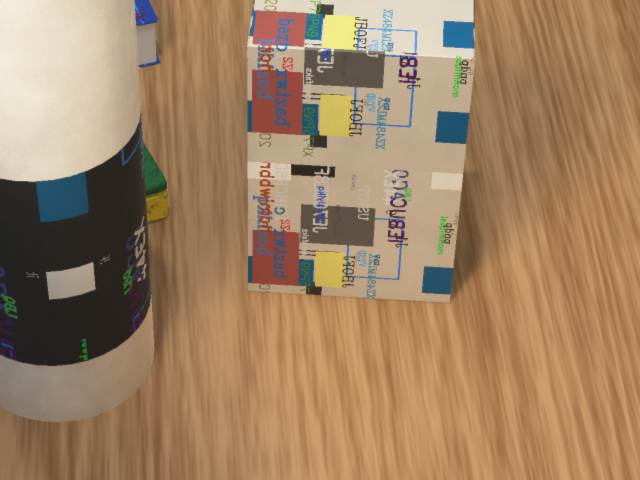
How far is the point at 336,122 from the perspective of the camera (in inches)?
34.37

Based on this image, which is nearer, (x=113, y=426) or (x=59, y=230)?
(x=59, y=230)

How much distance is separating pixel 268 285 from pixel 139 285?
4.02 inches

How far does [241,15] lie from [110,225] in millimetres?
325

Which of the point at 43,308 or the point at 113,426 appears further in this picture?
the point at 113,426

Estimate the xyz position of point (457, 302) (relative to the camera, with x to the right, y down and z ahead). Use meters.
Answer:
(0.069, 0.032, 0.954)

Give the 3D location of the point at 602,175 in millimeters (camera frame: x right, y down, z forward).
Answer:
(153, -35, 1024)

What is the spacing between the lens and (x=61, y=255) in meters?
0.816

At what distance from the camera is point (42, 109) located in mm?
757

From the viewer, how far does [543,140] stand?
1043mm

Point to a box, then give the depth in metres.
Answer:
[357,145], 0.882 metres

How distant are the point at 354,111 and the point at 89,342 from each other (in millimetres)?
160

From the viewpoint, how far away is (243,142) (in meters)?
1.036

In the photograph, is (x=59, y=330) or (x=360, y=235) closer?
(x=59, y=330)

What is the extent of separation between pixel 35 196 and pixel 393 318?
8.95 inches

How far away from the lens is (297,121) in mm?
874

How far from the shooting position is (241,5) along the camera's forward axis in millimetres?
1123

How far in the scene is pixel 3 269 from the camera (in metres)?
0.824
